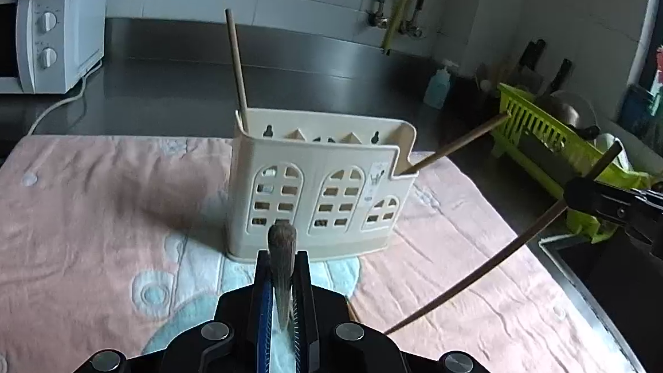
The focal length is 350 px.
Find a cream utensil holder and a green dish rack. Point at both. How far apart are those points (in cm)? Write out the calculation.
Cream utensil holder: at (320, 197), depth: about 33.0 cm
Green dish rack: at (551, 144), depth: about 62.7 cm
Offset in the image plane: about 57.1 cm
Depth offset = 62.7 - 33.0 = 29.7 cm
Total distance = sqrt(offset in the image plane^2 + depth offset^2) = sqrt(57.1^2 + 29.7^2) = 64.4 cm
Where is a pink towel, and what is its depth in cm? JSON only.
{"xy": [64, 237], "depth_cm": 32.4}
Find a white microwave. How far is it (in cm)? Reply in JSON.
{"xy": [11, 36], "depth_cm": 52.5}
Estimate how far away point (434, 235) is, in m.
0.451
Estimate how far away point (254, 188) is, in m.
0.314
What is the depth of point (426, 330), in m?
0.313
